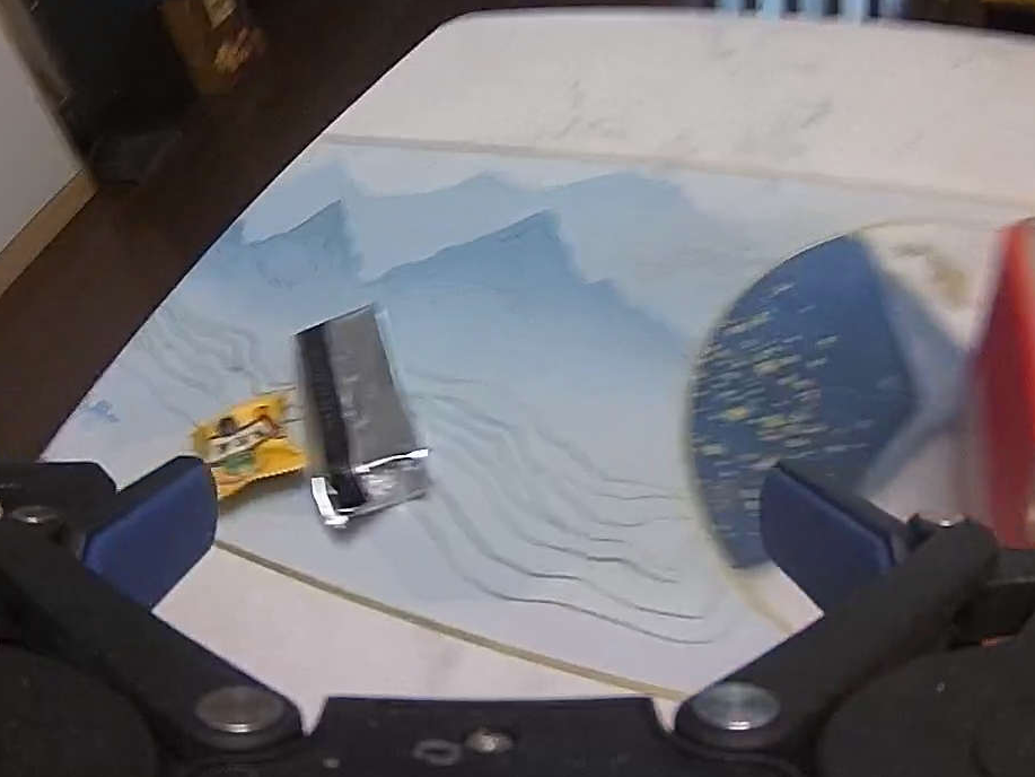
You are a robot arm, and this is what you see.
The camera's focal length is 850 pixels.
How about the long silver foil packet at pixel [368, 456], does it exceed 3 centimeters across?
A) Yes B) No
A
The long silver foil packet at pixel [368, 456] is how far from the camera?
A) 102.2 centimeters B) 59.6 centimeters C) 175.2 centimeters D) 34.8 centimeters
D
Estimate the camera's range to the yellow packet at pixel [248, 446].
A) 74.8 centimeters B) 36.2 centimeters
B
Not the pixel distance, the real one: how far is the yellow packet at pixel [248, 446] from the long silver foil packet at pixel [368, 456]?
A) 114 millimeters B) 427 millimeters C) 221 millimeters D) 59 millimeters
D
